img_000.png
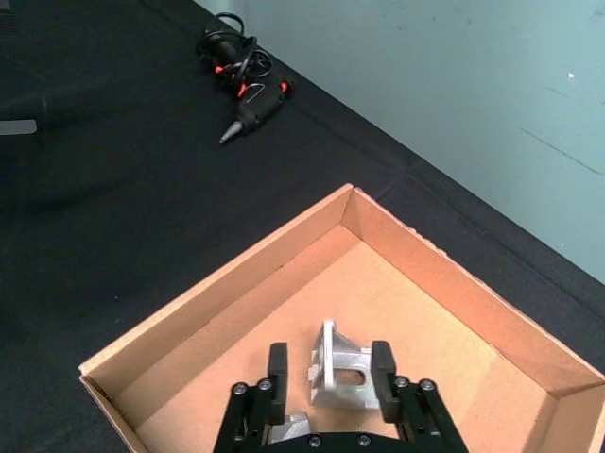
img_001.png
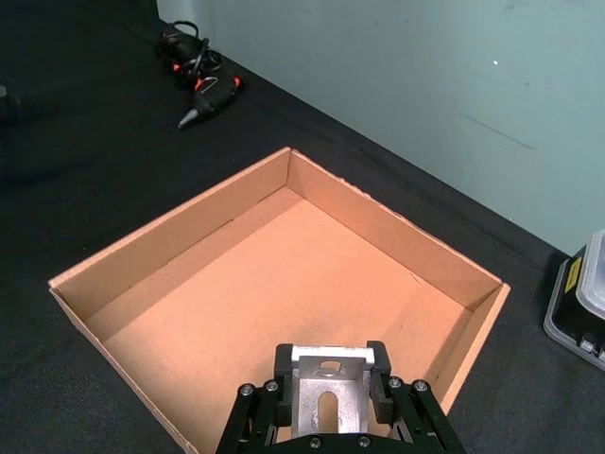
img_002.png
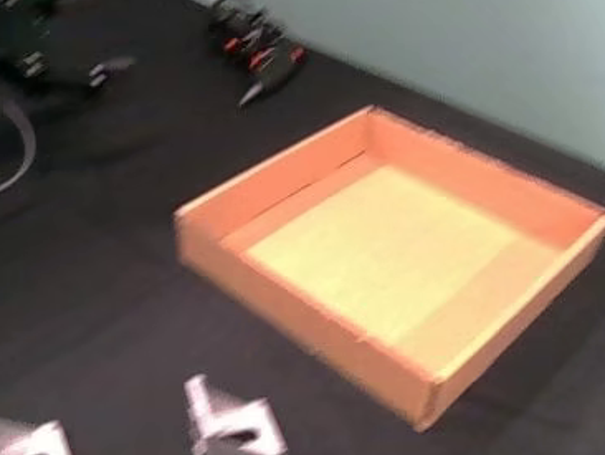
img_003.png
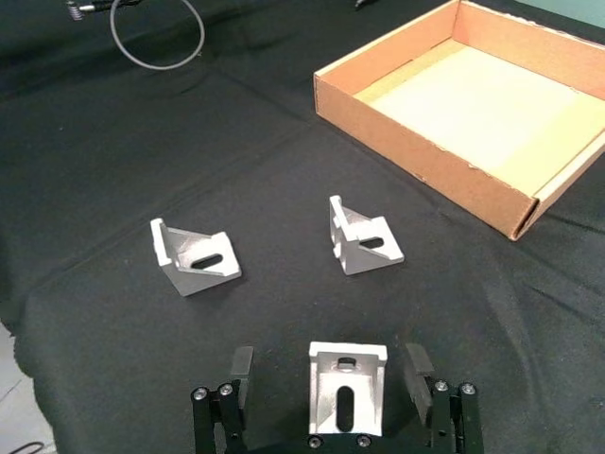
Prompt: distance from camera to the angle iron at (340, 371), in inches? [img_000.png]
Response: 8.7

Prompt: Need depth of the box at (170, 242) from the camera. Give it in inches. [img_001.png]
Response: 10.1

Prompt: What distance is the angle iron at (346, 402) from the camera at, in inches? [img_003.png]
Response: 7.3

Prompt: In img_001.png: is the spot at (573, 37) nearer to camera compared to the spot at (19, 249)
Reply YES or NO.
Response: NO

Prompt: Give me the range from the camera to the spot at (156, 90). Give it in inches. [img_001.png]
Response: 16.7

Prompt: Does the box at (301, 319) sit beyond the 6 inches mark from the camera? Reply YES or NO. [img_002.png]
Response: YES

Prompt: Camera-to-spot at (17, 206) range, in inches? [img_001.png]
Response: 11.0

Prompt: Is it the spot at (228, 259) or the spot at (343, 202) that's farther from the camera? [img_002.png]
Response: spot at (343, 202)

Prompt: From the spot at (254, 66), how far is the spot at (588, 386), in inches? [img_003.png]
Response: 15.2

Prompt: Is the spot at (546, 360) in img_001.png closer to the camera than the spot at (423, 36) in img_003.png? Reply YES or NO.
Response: YES

